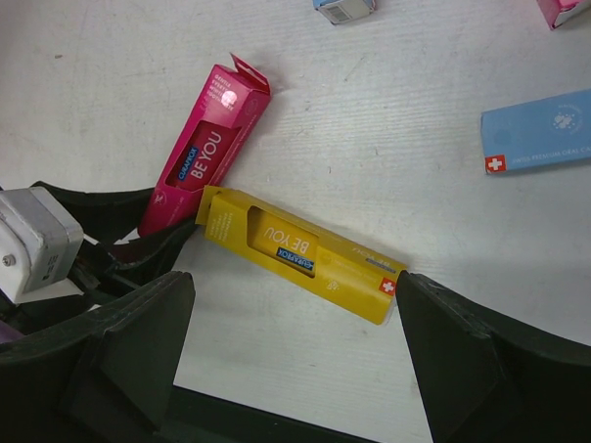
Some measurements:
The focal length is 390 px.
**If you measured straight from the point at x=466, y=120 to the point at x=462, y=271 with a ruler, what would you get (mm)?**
104 millimetres

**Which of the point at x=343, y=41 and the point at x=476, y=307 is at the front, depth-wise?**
the point at x=476, y=307

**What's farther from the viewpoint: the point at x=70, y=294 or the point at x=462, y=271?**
the point at x=462, y=271

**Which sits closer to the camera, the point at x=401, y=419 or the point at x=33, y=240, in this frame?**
the point at x=33, y=240

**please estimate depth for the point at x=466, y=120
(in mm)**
258 millimetres

